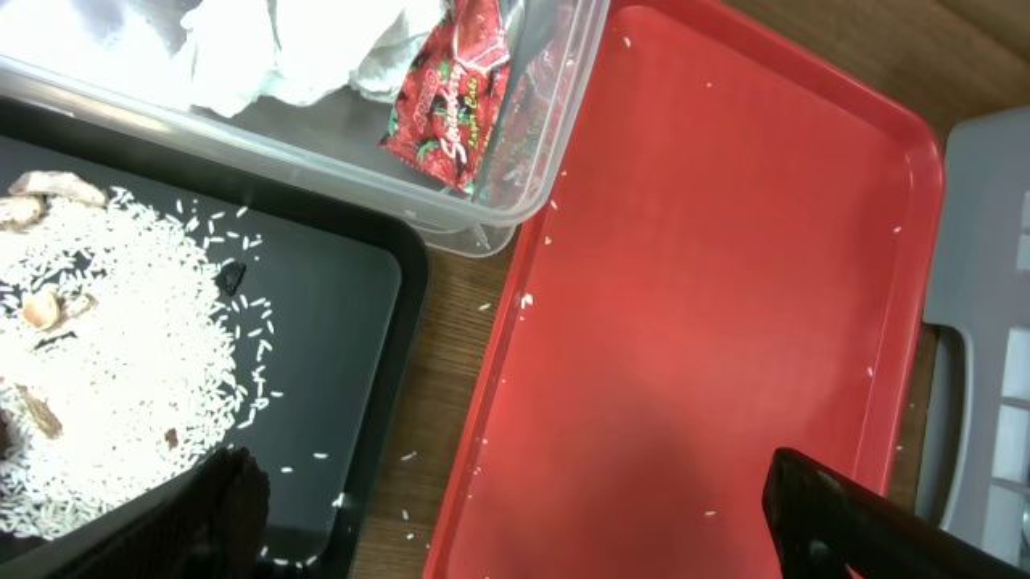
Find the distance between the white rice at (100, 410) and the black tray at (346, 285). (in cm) The white rice at (100, 410) and the black tray at (346, 285) sit about 12.0 centimeters from each other.
